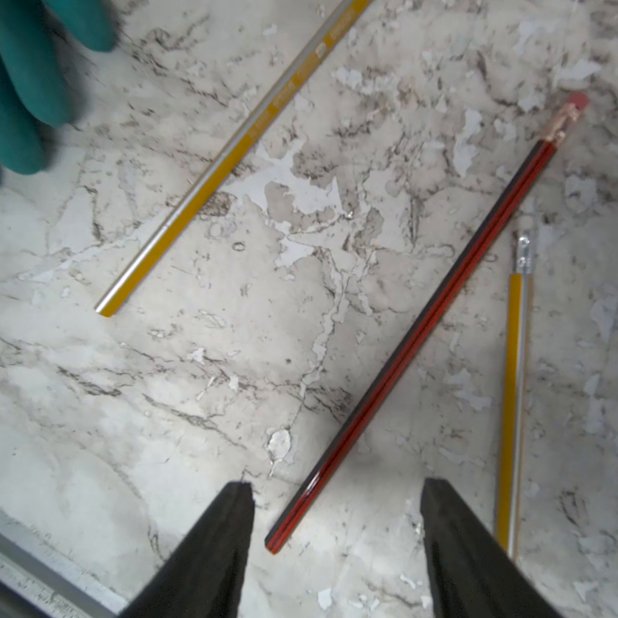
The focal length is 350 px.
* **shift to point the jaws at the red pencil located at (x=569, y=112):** 8.3 cm to the right; 9.1 cm up
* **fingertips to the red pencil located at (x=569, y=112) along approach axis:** 7.4 cm
